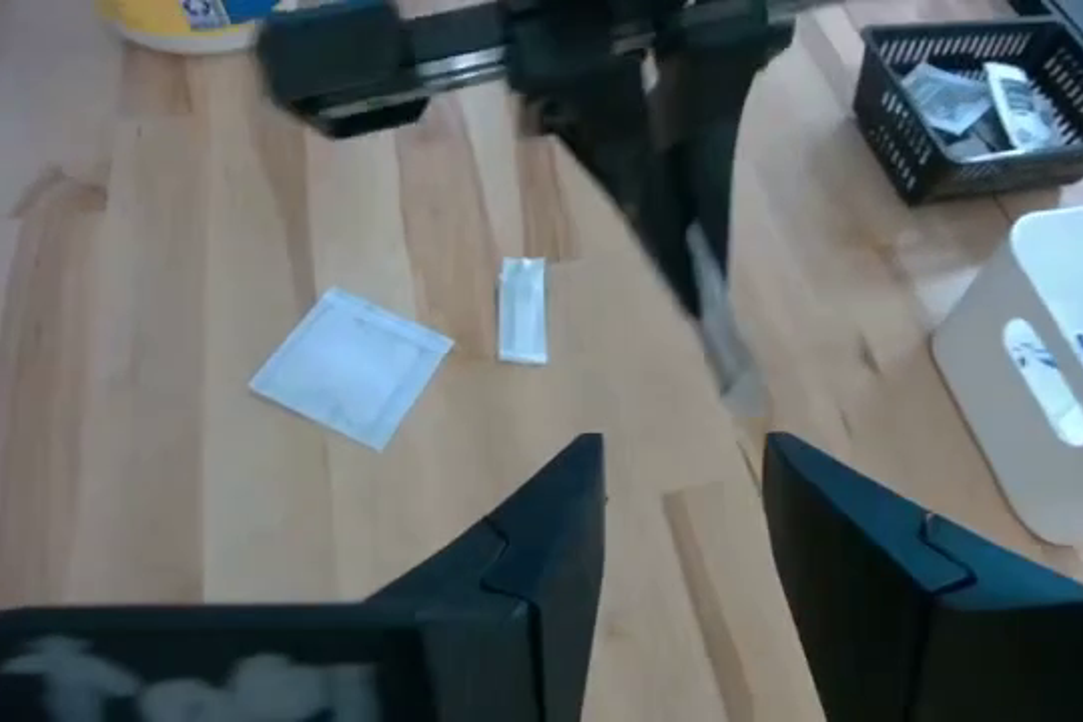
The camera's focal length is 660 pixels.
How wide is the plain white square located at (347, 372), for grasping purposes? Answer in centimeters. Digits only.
6

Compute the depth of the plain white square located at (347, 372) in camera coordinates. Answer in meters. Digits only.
0.29

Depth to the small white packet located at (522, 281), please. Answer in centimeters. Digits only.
32

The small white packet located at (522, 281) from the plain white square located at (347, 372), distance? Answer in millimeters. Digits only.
91

